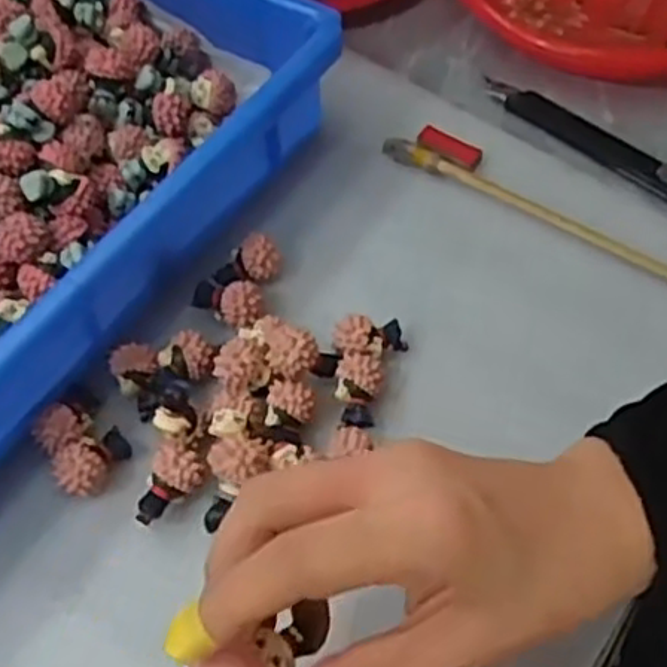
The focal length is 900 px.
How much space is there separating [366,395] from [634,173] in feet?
0.61

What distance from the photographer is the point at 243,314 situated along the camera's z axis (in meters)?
0.38

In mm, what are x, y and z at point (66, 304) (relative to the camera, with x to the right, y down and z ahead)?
(-98, -11, 334)

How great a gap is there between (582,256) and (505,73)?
0.431 feet

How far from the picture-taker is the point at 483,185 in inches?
16.78

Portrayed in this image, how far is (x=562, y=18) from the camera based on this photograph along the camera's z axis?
0.51 metres

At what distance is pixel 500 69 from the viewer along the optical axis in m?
0.48

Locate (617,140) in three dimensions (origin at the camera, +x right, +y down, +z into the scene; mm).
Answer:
(144, -98, 452)

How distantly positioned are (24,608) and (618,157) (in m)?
0.34

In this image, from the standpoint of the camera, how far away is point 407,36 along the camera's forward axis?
50.9 cm

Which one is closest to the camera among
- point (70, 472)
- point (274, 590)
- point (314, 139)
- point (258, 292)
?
point (274, 590)

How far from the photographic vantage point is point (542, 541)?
0.796ft

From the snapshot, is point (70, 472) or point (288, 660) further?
point (70, 472)

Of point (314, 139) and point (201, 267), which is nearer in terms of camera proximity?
point (201, 267)

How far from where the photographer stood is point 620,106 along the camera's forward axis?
0.47 metres

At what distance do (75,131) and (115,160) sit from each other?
2.1 cm

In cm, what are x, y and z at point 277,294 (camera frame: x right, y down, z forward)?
(-2.5, -1.8, 40.2)

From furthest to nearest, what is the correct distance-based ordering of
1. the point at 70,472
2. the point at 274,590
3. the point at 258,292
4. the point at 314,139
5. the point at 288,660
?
the point at 314,139 → the point at 258,292 → the point at 70,472 → the point at 288,660 → the point at 274,590

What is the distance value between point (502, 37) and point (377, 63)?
0.07 metres

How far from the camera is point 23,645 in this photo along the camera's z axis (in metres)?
0.32

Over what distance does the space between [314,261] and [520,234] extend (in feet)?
0.32

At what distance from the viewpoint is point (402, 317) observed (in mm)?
397

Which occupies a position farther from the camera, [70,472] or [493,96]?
[493,96]
